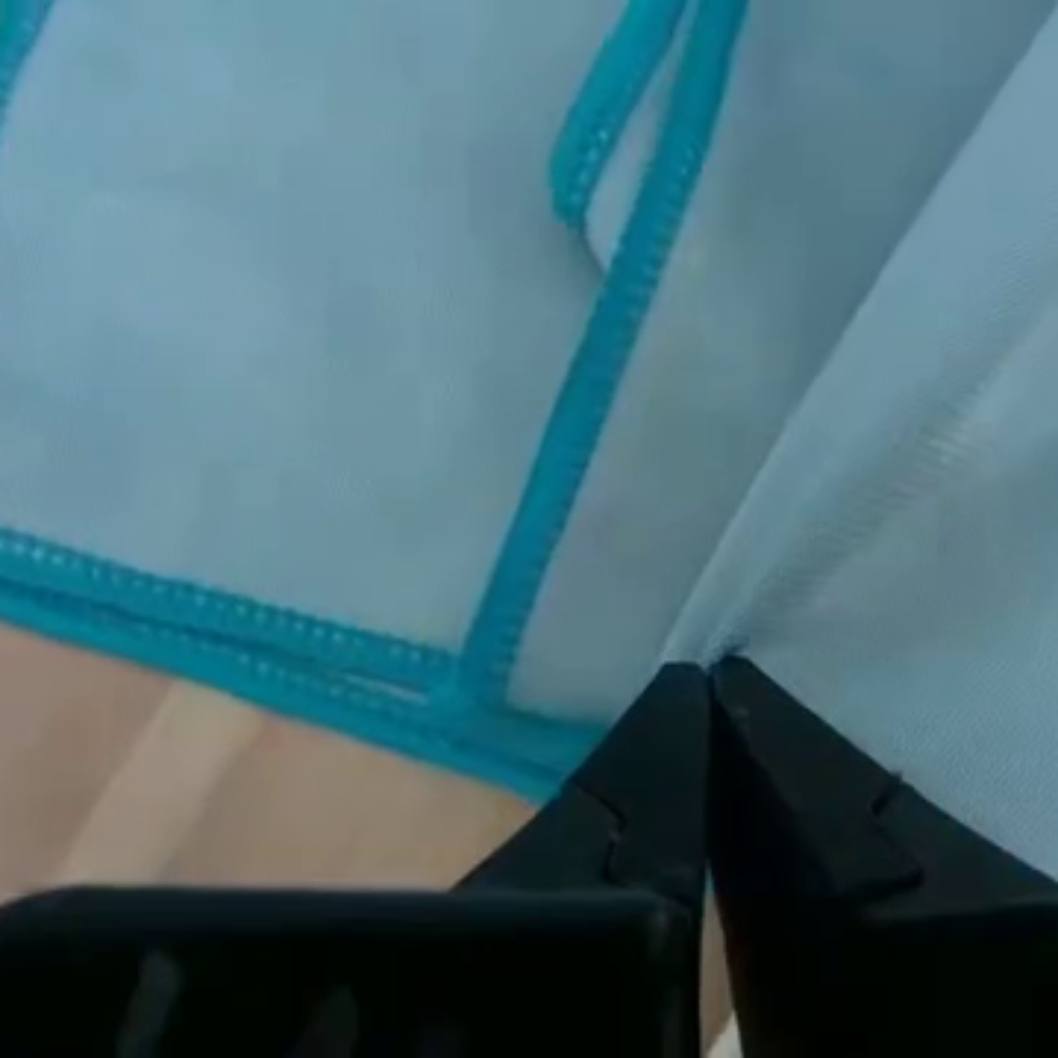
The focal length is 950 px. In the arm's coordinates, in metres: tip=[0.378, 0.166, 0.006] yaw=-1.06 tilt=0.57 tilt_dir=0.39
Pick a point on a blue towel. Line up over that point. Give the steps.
Blue towel: at (733, 612)
Where the gripper would land: (686, 709)
Error right in the image ≈ 0.004 m
Error up in the image ≈ 0.011 m
Image right, in the arm's axes = (cos(yaw), sin(yaw)) = (cos(-1.06), sin(-1.06)) = (0.489, -0.872)
Image up, in the arm's axes = (-sin(yaw), cos(yaw)) = (0.872, 0.489)
Move = error right × image right + error up × image up = 0.004 × (0.489, -0.872) + 0.011 × (0.872, 0.489) = (0.012, 0.002) m
Goal = tip + move = (0.378, 0.166) + (0.012, 0.002) = (0.390, 0.168) m
Distance to move = √(0.012² + 0.002²) = 0.012 m
Already lined up (within 0.02 m)? 0.012 < 0.02, so yes
